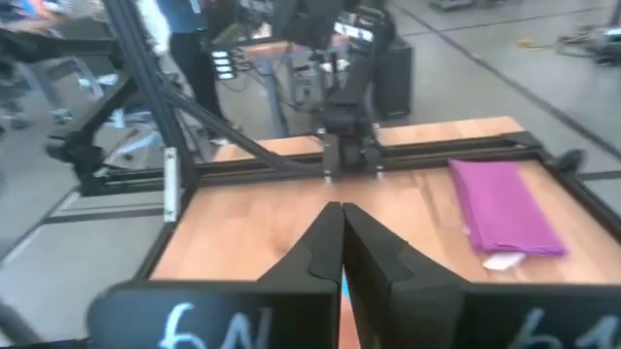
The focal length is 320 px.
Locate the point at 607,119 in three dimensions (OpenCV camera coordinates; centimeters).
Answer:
(221.6, -41.3, 233.2)

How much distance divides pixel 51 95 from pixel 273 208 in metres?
3.83

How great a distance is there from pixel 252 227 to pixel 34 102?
4.17 m

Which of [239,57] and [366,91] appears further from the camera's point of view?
[239,57]

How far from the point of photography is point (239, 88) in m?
3.23

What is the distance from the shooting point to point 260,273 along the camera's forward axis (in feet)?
1.64

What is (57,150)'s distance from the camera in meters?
0.64

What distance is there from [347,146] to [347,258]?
1.875 ft

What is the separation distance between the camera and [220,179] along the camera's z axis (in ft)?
2.34

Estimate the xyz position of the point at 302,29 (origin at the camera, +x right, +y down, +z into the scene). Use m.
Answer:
(-0.010, -0.180, 0.389)

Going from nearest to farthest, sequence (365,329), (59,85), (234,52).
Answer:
(365,329)
(234,52)
(59,85)

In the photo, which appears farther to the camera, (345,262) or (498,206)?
(498,206)

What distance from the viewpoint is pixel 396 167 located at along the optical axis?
2.196 ft

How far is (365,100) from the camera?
611mm

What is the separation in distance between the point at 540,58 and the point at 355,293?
4.42 meters

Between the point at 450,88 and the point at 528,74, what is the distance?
894mm

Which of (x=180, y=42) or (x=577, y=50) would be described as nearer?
(x=180, y=42)

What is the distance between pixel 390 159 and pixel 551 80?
3274mm

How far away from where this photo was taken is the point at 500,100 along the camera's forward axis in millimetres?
2719

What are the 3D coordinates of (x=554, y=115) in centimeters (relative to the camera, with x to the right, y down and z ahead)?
(189.5, -46.1, 242.7)

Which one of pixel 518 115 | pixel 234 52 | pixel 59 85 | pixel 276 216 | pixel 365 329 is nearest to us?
pixel 365 329

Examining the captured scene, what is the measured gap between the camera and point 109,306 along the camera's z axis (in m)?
0.03

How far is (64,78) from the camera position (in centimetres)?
327.9
